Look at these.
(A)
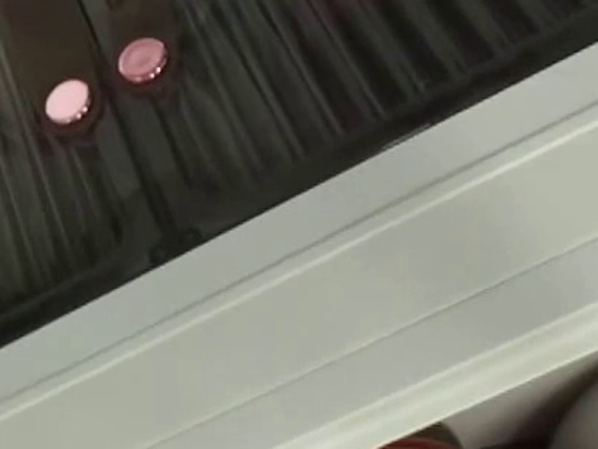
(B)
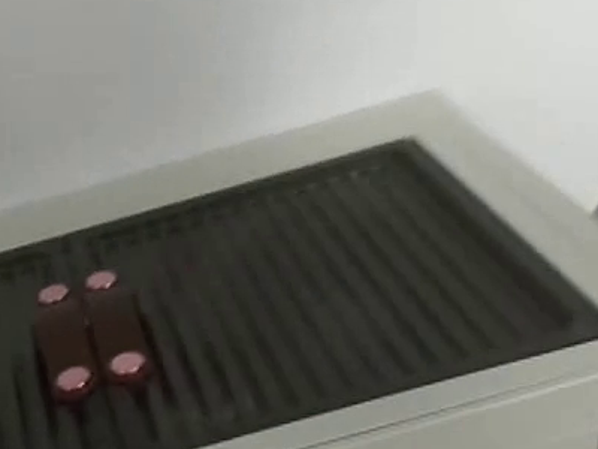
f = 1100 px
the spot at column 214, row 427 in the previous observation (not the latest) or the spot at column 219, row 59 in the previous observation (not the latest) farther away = the spot at column 219, row 59 in the previous observation (not the latest)
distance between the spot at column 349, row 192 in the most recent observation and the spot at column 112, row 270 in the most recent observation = 0.128 metres
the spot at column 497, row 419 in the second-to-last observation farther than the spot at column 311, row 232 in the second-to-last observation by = 0.128 metres
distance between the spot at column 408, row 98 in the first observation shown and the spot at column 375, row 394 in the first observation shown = 0.081 metres
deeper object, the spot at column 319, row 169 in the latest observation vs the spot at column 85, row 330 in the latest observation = the spot at column 319, row 169 in the latest observation
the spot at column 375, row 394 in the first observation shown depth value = 0.256 metres
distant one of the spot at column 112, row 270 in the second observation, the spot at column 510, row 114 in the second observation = the spot at column 510, row 114 in the second observation
